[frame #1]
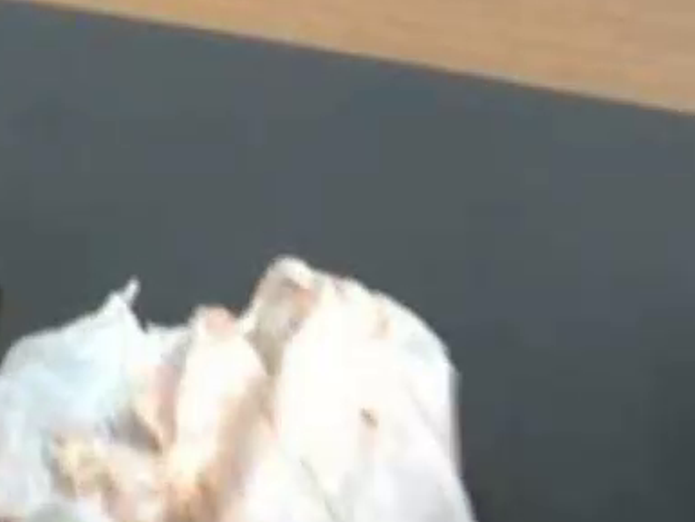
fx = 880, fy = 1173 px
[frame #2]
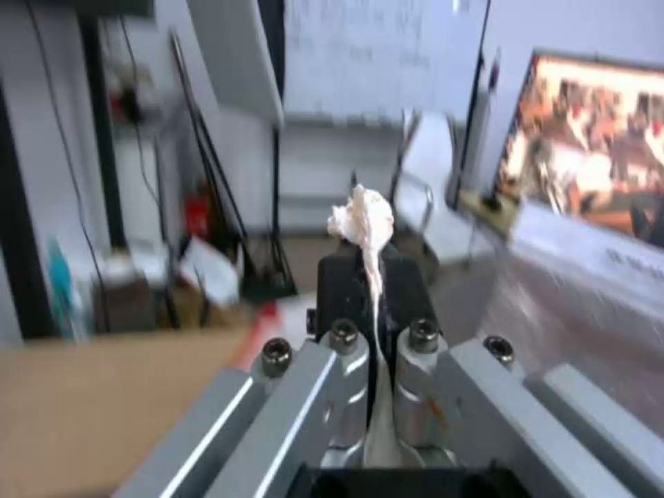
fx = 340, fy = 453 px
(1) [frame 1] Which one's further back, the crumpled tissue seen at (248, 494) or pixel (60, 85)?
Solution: pixel (60, 85)
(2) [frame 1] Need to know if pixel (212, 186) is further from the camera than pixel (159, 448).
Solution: yes
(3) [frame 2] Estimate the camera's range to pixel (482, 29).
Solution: about 2822mm
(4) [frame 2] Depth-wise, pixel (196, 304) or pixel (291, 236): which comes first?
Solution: pixel (196, 304)
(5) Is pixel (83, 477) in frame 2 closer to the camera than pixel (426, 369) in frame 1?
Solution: no
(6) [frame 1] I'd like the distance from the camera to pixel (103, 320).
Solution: about 164mm
